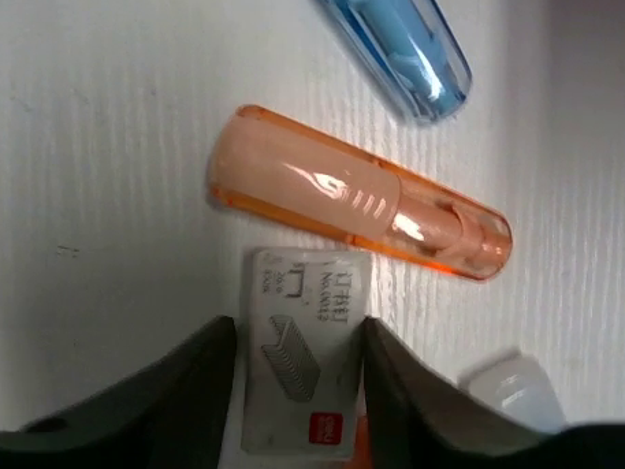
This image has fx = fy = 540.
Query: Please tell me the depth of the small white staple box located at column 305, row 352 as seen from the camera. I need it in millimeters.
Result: 137 mm.
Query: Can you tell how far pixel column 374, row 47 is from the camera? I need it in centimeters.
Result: 14.5 cm.
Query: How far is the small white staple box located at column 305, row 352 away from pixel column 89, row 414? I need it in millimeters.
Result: 66 mm.
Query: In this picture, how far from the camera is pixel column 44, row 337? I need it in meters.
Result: 0.145 m.
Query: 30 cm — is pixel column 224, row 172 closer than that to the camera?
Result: Yes.
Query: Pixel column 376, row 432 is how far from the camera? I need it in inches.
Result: 5.1 in.
